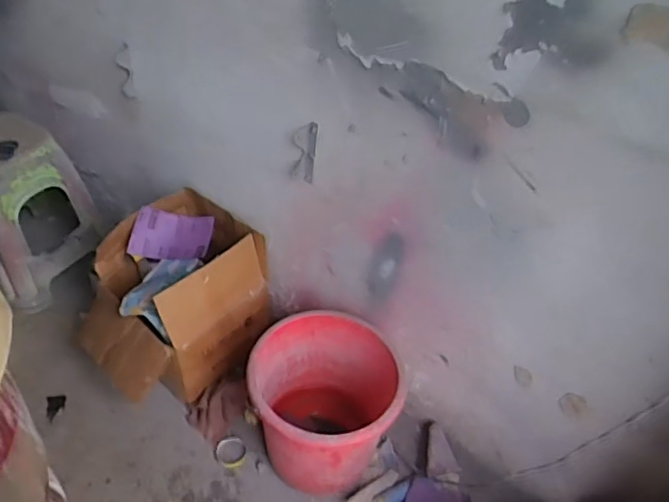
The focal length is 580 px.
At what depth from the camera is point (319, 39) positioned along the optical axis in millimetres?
1230

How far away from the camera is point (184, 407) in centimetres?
163.0

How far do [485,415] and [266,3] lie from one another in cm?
112.5

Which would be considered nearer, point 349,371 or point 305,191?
point 305,191

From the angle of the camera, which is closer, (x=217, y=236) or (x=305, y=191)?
(x=305, y=191)

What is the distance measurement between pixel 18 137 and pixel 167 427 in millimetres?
991

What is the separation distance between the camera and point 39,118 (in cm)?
218.6

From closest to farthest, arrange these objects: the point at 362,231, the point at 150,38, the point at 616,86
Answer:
the point at 616,86, the point at 362,231, the point at 150,38

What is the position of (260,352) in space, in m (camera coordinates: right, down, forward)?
(-0.188, 0.254, 1.458)

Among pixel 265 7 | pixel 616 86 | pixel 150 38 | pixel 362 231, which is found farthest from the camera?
pixel 150 38

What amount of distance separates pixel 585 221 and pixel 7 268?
161.5 centimetres

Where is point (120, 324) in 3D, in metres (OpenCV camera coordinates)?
(-0.583, 0.201, 1.569)

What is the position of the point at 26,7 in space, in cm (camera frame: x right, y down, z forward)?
(-101.0, -79.7, 185.5)

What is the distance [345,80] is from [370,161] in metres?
0.185

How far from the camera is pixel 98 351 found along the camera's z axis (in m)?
1.608

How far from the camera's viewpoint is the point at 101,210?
6.804 feet

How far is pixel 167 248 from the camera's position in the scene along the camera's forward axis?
1656 mm

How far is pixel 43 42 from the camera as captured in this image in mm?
1911

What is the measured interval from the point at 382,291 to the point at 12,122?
1249 millimetres

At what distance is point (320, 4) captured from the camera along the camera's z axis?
1186 millimetres

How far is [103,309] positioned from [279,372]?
20.89 inches

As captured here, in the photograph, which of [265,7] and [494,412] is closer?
[265,7]

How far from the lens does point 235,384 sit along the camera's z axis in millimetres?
1630
